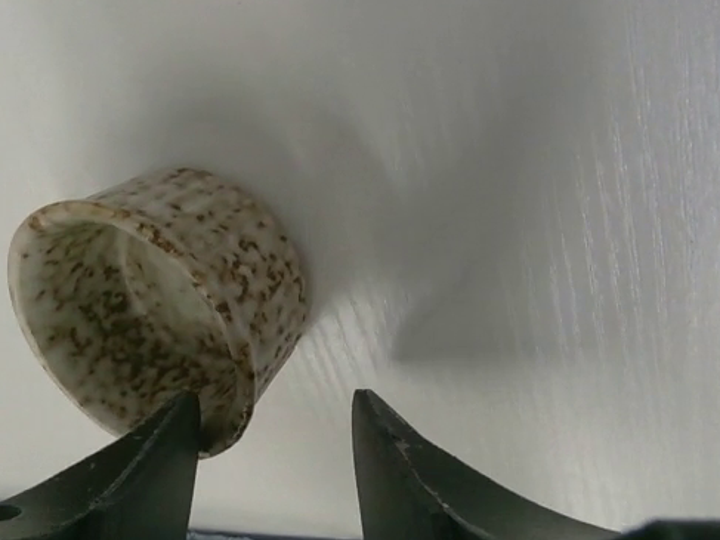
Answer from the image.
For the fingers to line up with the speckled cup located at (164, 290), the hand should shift three centimetres left.
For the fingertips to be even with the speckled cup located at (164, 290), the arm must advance three centimetres.
